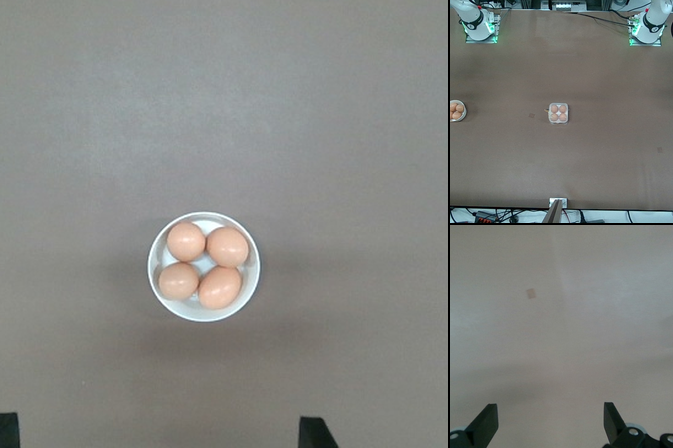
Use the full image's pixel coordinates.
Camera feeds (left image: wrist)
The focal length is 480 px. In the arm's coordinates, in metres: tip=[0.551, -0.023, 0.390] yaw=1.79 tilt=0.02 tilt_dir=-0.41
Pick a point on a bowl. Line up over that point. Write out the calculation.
Bowl: at (204, 267)
Spot straight below the gripper: (184, 266)
Gap right in the picture ≈ 0.022 m
Gap up in the picture ≈ -0.004 m
Picture right, in the arm's axes = (cos(yaw), sin(yaw)) = (cos(1.79), sin(1.79)) = (-0.217, 0.976)
Picture up, in the arm's axes = (-sin(yaw), cos(yaw)) = (-0.976, -0.217)
Move = gap right × picture right + gap up × picture up = 0.022 × (-0.217, 0.976) + (-0.004) × (-0.976, -0.217) = (-0.001, 0.022) m
Target = tip + move = (0.551, -0.023) + (-0.001, 0.022) = (0.550, -0.001) m
Length of the move = √((-0.001)² + 0.022²) = 0.022 m
Lined up already (within 0.02 m)? 0.022 ≥ 0.02, so no
